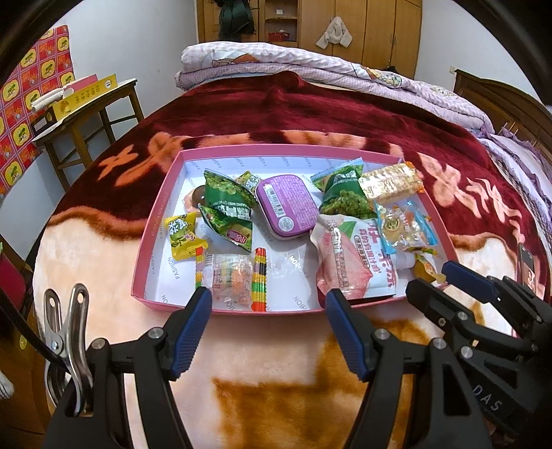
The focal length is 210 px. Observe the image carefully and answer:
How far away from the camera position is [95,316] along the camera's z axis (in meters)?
0.141

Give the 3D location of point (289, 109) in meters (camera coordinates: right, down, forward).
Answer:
(0.050, -0.277, 0.402)

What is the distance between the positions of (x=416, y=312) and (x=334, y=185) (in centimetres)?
14.2

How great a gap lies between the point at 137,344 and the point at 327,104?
1.950ft

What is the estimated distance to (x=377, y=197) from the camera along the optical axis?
190 mm

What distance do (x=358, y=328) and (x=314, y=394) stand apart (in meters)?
0.082

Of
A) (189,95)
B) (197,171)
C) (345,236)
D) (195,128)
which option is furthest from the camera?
(189,95)

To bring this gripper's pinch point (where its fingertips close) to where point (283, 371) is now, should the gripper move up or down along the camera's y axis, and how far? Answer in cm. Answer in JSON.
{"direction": "down", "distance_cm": 6.0}

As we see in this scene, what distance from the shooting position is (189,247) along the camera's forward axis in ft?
0.551

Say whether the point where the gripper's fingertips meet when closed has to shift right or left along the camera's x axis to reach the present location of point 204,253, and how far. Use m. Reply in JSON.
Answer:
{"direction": "left", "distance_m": 0.047}

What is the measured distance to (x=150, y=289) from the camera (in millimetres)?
148

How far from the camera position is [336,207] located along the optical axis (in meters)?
0.182

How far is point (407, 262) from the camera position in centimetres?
15.7

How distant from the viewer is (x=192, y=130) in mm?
327

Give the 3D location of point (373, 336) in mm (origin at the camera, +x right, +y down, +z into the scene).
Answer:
(43, 40, 71)

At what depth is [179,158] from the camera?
21.4 cm

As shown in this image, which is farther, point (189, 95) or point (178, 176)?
point (189, 95)

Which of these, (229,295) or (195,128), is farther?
(195,128)

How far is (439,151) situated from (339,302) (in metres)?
0.521

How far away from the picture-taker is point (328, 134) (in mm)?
263

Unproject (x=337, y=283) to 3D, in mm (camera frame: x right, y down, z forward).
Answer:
(47, 32, 134)

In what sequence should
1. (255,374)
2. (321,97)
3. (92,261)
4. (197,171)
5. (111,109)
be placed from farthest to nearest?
(111,109) > (321,97) > (197,171) > (92,261) > (255,374)

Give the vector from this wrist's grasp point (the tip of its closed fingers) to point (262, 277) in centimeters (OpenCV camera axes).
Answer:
(-0.3, -0.4, 2.6)

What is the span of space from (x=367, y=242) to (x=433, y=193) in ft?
0.679

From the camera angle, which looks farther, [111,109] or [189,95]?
[111,109]

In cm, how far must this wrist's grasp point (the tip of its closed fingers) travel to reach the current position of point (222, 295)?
3.3

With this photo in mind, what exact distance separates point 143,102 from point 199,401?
2.262 m
